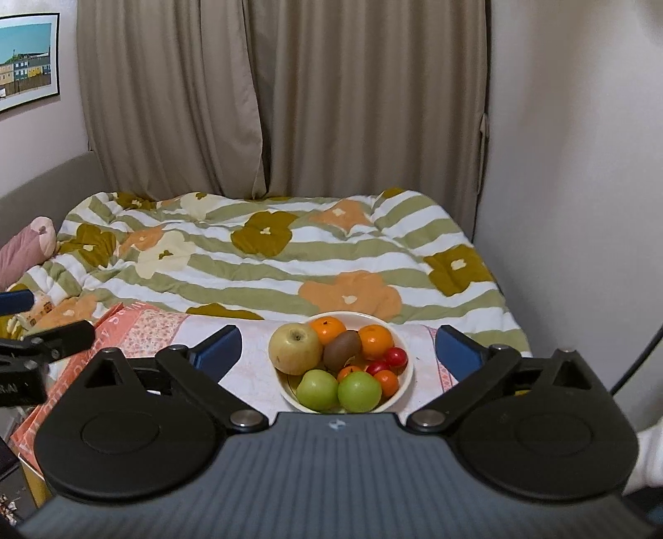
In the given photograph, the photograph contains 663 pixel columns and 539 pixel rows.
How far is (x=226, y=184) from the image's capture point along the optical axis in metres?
1.405

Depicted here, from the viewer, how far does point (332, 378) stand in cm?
37.2

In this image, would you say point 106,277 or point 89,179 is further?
point 89,179

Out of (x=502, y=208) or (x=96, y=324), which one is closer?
(x=96, y=324)

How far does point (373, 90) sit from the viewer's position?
124.2 centimetres

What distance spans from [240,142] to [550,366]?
1.367 m

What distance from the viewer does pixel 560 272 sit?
775 millimetres

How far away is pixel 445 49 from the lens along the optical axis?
108.5 centimetres

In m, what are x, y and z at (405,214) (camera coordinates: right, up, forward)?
(0.274, 0.160, 1.183)

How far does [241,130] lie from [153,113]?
588 millimetres

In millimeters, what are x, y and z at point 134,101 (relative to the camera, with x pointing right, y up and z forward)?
(-1066, 815, 1234)

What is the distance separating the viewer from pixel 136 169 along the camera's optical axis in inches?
56.90

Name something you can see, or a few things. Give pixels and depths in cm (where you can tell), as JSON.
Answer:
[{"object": "yellow apple", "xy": [295, 347], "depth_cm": 37.7}, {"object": "small orange fruit", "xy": [387, 381], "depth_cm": 37.0}, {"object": "pale flowered cloth", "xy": [252, 372], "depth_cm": 43.3}, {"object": "white wall", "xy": [580, 207], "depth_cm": 66.7}, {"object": "cream bowl", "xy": [410, 368], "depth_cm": 39.9}, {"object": "orange-pink printed box", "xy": [74, 372]}]

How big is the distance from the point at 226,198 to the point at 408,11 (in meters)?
1.197

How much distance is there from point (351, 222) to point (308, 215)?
0.577 ft

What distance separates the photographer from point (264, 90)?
1.205 metres

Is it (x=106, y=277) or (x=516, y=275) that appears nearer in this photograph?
(x=106, y=277)

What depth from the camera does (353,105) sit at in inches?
50.20
